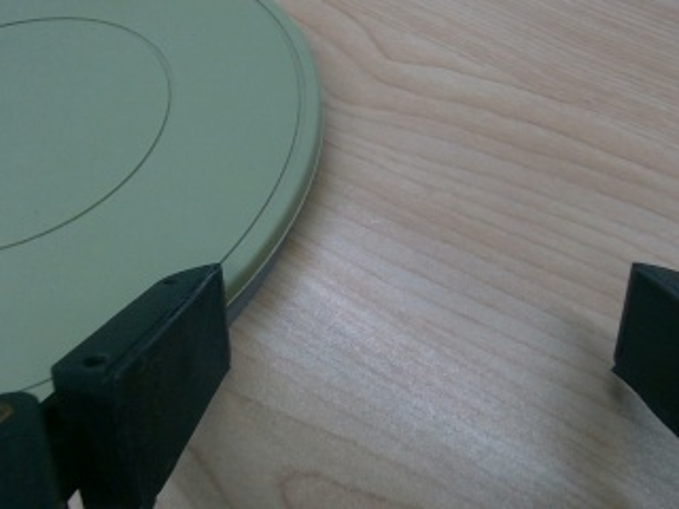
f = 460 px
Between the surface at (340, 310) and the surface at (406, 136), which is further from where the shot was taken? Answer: The surface at (406, 136)
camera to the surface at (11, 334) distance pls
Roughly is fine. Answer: 9 centimetres
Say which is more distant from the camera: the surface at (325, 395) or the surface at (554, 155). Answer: The surface at (554, 155)
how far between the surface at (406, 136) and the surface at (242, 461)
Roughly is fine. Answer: 10 centimetres
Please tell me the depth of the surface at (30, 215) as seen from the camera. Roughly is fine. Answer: 10 centimetres
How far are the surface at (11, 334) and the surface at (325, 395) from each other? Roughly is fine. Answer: 6 centimetres
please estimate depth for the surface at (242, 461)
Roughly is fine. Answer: 10 centimetres
